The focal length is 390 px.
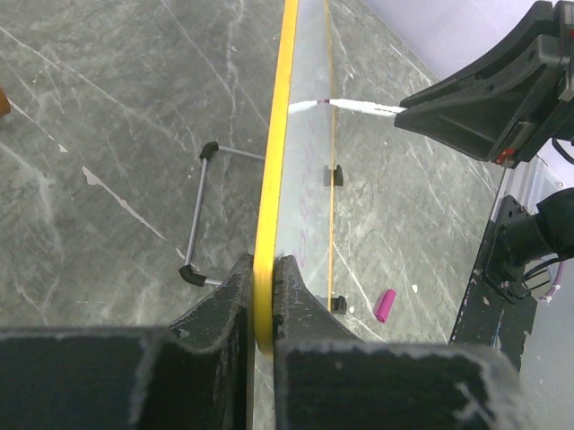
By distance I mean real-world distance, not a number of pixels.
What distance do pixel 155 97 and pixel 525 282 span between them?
1.897 ft

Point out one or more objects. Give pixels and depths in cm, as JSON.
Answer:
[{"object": "marker", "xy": [352, 107], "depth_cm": 34.0}]

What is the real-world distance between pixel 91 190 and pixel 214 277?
13.6 cm

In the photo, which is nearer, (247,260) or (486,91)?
(247,260)

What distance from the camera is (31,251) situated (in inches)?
11.98

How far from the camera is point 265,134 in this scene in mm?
467

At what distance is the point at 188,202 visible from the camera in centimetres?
38.5

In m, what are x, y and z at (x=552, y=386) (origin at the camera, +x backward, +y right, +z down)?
(-0.529, 0.367, 0.238)

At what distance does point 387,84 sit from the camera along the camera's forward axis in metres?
0.64

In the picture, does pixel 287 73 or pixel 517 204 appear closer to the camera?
pixel 287 73

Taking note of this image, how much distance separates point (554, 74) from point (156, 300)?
13.13 inches

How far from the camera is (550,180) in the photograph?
773mm

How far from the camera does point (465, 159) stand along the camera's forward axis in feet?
2.17

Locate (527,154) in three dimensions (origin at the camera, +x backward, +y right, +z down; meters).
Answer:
(-0.283, 0.177, -0.044)

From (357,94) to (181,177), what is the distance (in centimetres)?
32.5

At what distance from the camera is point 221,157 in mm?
425

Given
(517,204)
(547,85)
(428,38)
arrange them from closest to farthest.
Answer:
(547,85) < (517,204) < (428,38)

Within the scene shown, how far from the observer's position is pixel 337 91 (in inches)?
22.35
